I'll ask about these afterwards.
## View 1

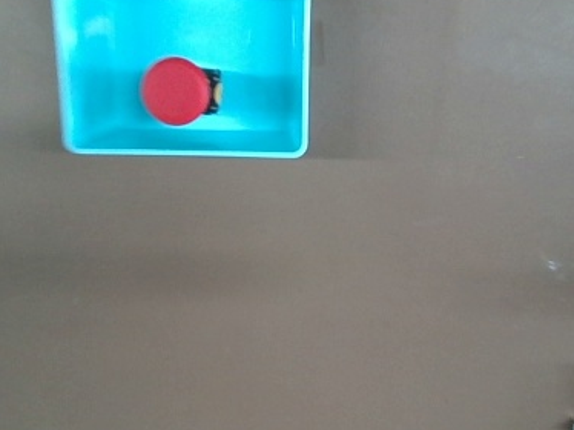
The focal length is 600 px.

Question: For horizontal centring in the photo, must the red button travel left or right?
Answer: right

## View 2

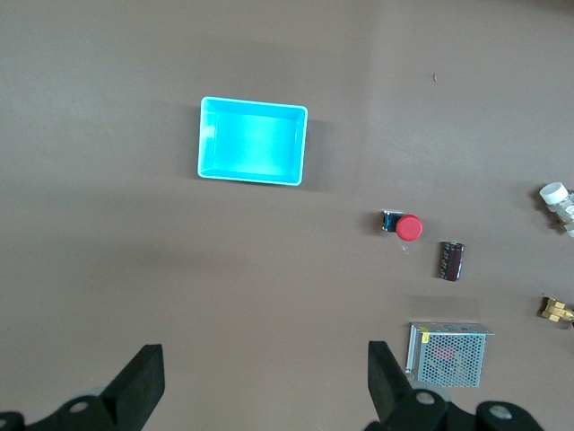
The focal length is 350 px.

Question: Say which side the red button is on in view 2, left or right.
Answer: right

